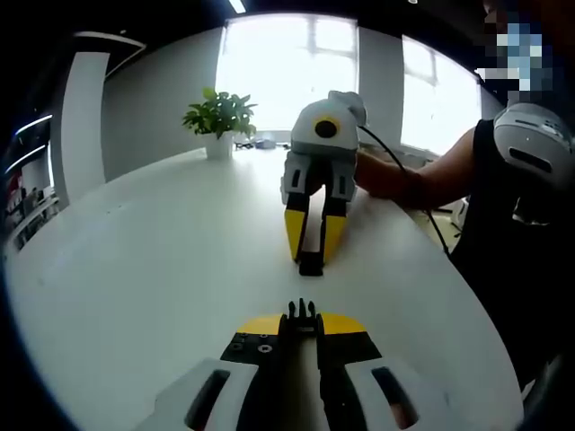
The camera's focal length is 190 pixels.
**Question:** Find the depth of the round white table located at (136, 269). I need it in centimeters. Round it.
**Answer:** 15 centimeters.

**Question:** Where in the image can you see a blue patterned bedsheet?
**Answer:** Blue patterned bedsheet not found.

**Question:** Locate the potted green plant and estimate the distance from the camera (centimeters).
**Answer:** (220, 121), 68 centimeters

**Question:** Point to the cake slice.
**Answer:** No cake slice in this image.

